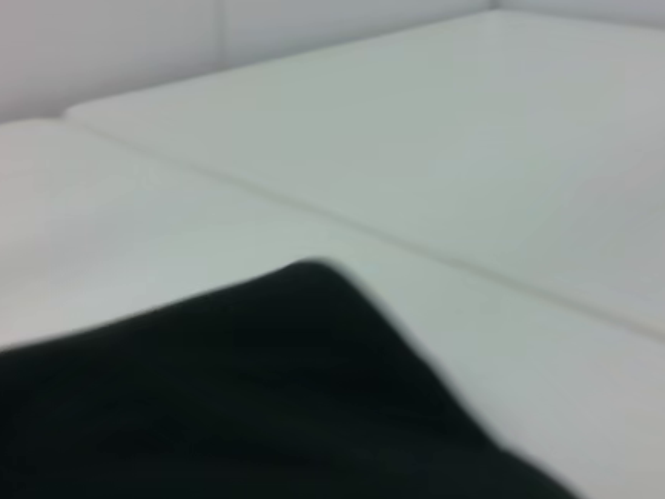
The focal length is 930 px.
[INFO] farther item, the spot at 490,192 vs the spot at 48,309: The spot at 490,192
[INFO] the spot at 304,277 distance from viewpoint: 453 millimeters
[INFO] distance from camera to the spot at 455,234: 510 millimeters
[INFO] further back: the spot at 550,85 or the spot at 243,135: The spot at 550,85
